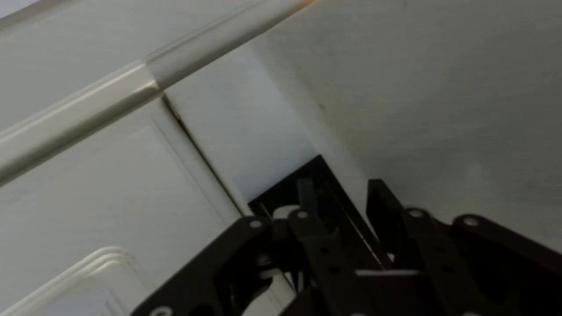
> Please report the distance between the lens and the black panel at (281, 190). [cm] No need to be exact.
18
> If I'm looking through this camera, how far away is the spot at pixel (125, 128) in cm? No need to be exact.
18
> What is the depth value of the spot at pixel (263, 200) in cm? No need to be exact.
18
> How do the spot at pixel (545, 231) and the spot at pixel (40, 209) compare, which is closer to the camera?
spot at pixel (545, 231)
